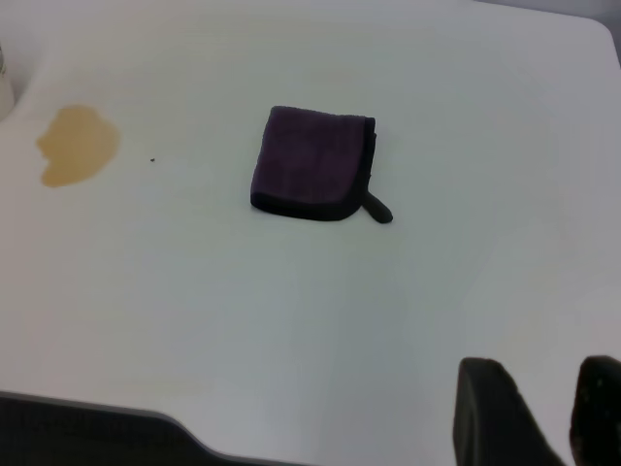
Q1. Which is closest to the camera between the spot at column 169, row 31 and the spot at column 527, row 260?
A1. spot at column 527, row 260

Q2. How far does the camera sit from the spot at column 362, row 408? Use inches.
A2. 18.5

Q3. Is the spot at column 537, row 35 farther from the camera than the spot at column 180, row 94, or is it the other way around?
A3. spot at column 537, row 35

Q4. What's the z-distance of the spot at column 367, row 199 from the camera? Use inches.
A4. 22.7

